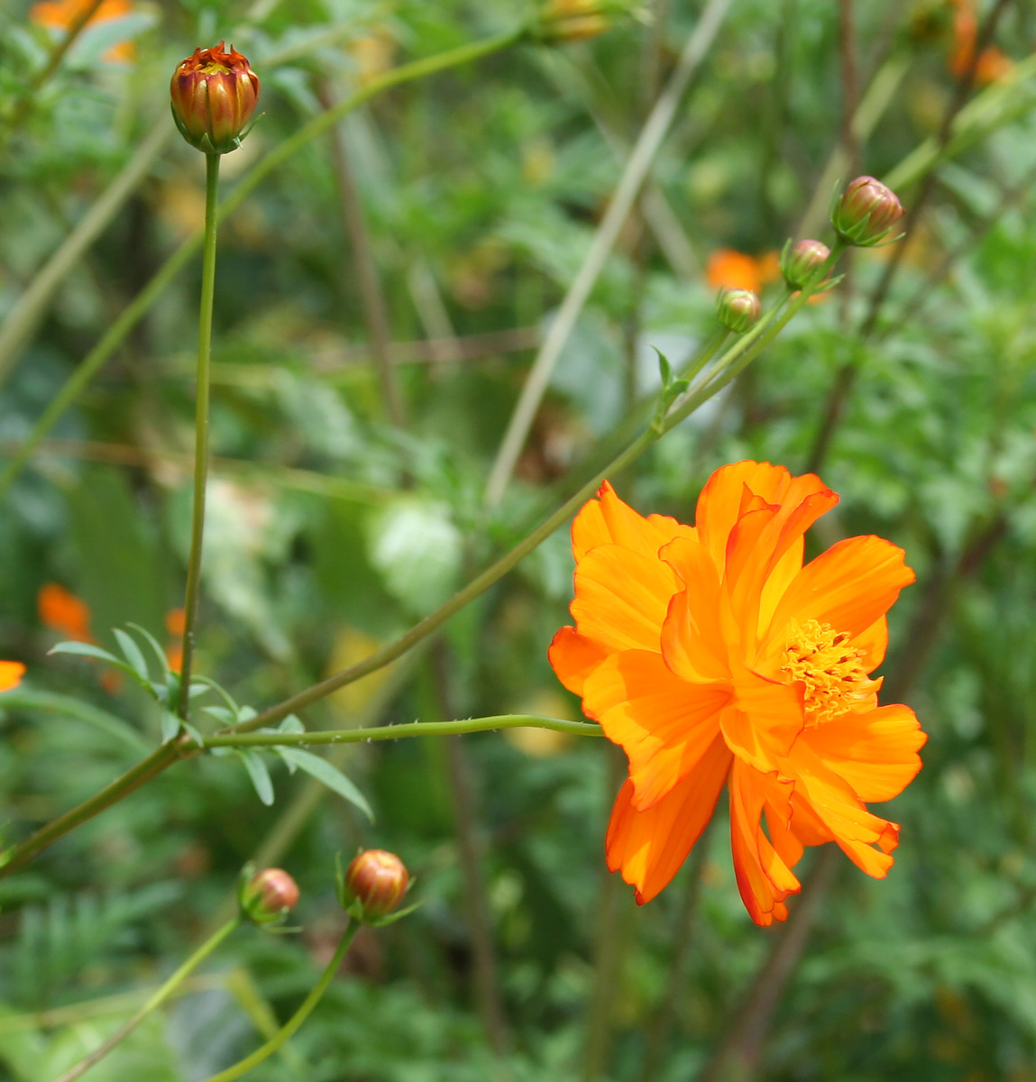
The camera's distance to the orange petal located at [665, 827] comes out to 20 centimetres.
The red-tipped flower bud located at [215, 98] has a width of 1 centimetre.
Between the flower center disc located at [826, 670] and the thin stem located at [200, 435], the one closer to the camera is the thin stem.
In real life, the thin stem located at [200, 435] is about 6 centimetres long.
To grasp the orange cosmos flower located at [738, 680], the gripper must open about 5 centimetres.
